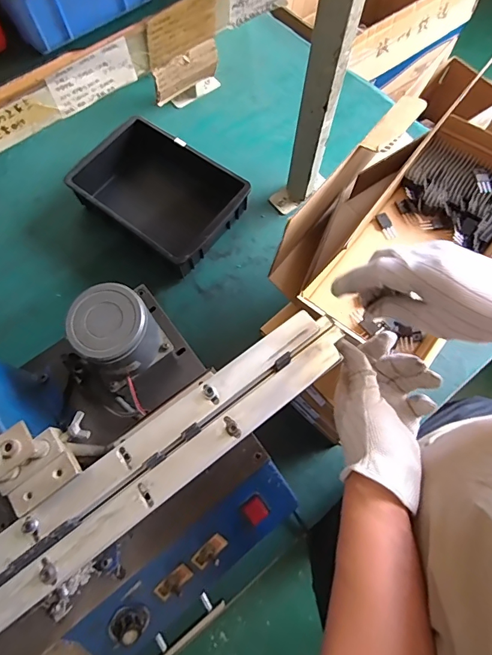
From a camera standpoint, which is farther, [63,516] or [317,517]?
[317,517]

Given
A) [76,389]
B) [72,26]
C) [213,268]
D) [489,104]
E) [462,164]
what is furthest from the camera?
[489,104]

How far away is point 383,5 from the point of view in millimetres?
1367

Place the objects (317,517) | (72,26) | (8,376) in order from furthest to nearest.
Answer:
(317,517)
(8,376)
(72,26)

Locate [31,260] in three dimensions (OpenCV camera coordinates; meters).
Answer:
(-0.403, -0.128, 0.738)

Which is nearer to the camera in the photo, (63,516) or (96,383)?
(63,516)

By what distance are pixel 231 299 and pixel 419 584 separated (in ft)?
1.564

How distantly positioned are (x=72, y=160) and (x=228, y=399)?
700mm

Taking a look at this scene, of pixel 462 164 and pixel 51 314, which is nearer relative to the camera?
pixel 462 164

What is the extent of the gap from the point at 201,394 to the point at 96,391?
0.172m

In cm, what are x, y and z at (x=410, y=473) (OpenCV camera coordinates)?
(13.3, 11.6, 37.5)

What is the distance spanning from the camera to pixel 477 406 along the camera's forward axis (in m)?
0.668

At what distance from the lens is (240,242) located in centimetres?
77.0

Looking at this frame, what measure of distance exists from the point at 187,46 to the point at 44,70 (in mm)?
153

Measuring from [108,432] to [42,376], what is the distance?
10.7cm

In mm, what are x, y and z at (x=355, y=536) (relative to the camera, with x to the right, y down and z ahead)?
(82, 156, 354)

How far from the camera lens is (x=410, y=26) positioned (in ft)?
3.893

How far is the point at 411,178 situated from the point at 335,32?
8.90 inches

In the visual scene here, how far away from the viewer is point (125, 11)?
0.325 meters

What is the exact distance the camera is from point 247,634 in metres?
1.227

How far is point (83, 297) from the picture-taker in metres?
0.390

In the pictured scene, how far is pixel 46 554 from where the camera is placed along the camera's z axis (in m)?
0.334

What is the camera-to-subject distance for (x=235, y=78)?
2.905ft
